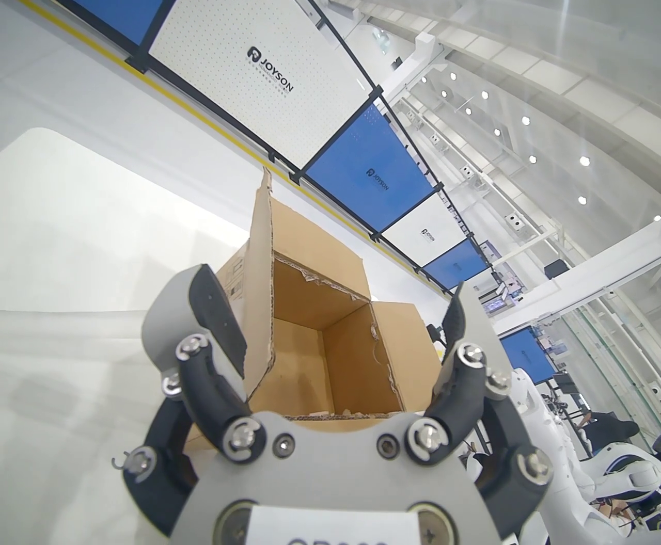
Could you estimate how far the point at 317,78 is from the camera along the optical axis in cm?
195.0

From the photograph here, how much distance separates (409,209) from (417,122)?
5.08 m

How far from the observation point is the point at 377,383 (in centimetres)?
46.0

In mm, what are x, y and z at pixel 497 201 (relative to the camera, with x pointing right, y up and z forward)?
(4447, 1978, 6698)

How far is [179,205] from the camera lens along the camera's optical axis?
49.9cm

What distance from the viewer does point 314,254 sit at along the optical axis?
0.47m

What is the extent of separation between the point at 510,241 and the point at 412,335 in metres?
7.50

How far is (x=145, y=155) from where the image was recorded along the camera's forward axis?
1.30m

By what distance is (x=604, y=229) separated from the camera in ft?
18.71

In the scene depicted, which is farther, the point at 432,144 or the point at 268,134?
the point at 432,144

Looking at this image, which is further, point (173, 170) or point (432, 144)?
point (432, 144)

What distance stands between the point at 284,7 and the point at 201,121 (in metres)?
0.99

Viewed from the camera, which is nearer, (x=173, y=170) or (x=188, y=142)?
(x=173, y=170)

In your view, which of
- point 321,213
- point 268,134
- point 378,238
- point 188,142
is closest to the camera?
point 188,142

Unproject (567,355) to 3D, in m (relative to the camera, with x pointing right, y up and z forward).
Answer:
(6.327, -2.283, 6.367)

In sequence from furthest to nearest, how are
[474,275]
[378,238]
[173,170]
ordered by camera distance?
[474,275] → [378,238] → [173,170]

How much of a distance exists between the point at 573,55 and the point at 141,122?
295.54 inches

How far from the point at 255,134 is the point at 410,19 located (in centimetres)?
752.6

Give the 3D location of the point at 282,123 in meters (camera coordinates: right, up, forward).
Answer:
(-0.487, 1.336, 2.164)

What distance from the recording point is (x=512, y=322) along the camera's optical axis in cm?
614.5

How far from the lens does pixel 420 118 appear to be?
6.75 metres

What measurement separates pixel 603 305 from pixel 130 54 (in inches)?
392.35

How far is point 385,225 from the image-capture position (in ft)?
11.22
